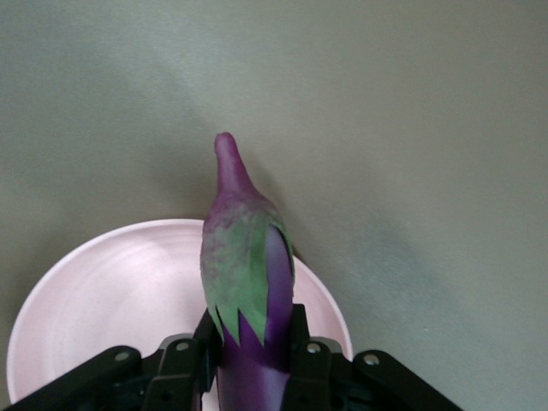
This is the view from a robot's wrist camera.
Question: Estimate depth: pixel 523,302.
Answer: approx. 0.234 m

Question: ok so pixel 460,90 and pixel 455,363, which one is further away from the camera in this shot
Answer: pixel 455,363

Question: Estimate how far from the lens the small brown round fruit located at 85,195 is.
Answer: I don't see any small brown round fruit in this image.

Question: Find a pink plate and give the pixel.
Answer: 103,300

